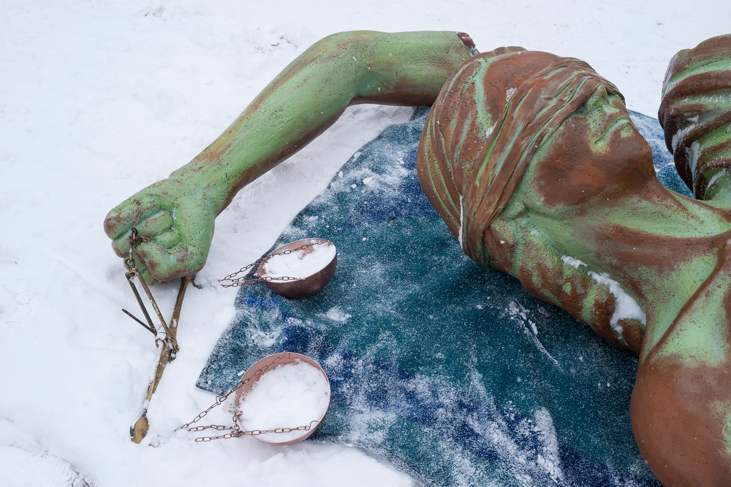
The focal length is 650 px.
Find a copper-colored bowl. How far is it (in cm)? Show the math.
Pixel: (271, 366)
Edges: (258, 361), (315, 430)
Span in pixels = sqrt((315 - 258)^2 + (430 - 361)^2) = 89 px
Physical span: about 18.0 cm
Depth = focal length * physical span / span in pixels = 650 * 18.0 / 89 = 131.5 cm
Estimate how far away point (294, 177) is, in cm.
181.7
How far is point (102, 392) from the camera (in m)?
1.283
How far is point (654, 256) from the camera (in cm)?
111.9
